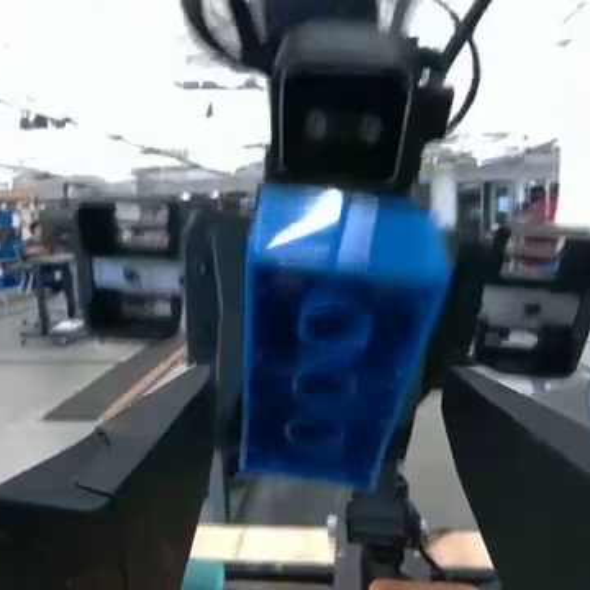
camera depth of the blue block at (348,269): 9.2 centimeters.
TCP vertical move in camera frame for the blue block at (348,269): Up.
